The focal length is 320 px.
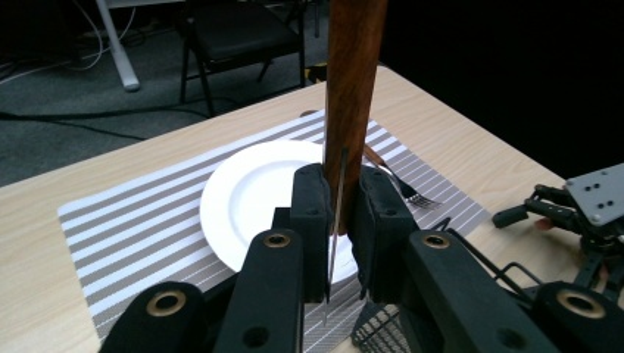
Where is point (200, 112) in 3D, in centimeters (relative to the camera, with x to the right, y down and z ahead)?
(-53.3, -30.8, 152.8)

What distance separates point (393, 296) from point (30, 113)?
1.871m

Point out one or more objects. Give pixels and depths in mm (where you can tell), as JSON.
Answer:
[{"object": "handle", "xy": [353, 81], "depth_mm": 73}, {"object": "thin blade", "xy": [336, 221]}]

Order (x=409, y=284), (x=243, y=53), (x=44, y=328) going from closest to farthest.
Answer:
(x=409, y=284) → (x=44, y=328) → (x=243, y=53)

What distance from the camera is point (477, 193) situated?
17.78 inches

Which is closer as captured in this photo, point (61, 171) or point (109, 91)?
point (61, 171)

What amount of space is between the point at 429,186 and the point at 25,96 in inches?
73.95

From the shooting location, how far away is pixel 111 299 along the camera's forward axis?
0.307m

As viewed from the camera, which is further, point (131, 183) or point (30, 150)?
point (30, 150)

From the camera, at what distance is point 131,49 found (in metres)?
1.864

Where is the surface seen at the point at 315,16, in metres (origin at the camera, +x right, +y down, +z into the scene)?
(0.026, -1.160, 2.307)

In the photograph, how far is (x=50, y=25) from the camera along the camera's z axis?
1.327 m

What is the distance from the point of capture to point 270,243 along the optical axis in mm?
70

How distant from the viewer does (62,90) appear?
60.86 inches

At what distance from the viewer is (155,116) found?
1477 mm

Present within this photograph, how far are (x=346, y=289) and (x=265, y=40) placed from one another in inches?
41.66

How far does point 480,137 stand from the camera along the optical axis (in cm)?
54.1

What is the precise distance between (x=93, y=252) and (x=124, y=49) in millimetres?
1794
